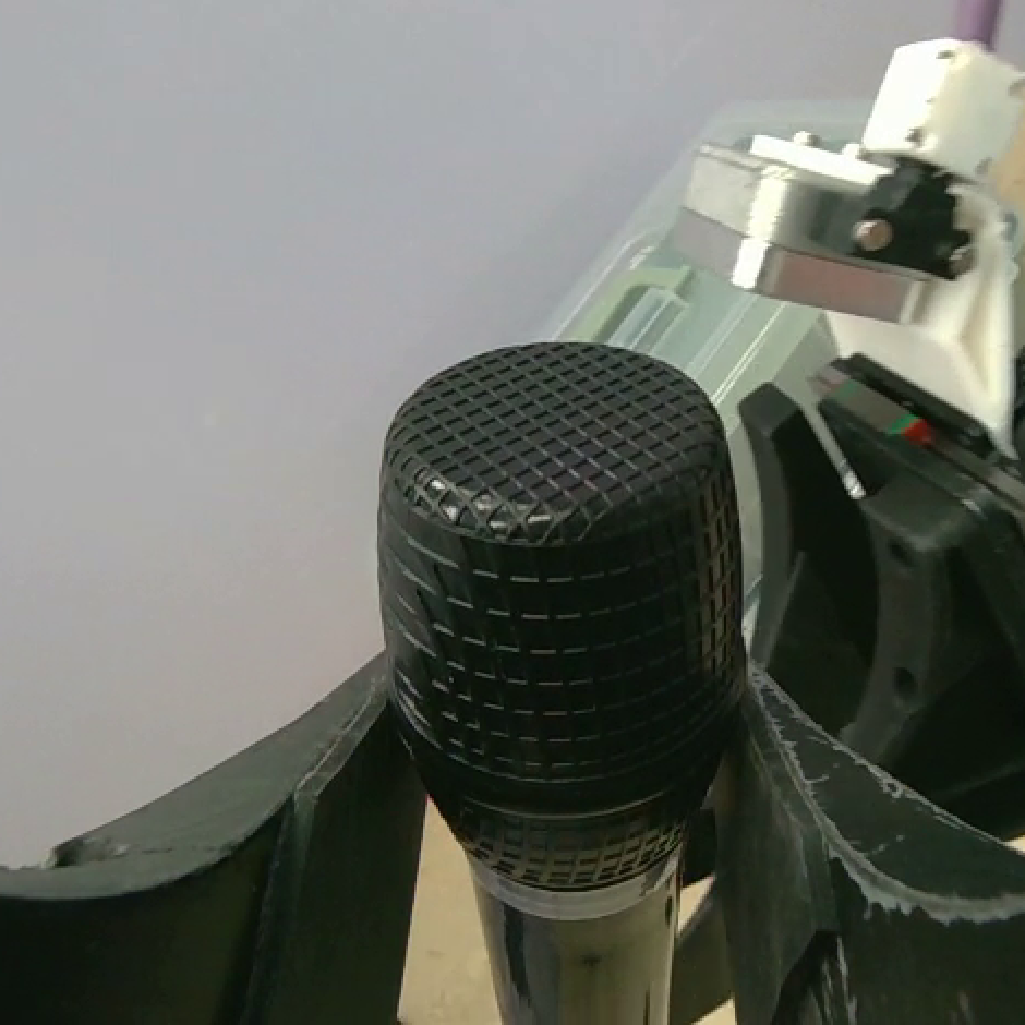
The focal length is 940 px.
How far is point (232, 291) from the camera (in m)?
0.59
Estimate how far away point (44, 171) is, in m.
0.52
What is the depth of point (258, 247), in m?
0.58
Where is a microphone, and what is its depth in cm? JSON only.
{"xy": [557, 544], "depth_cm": 8.7}
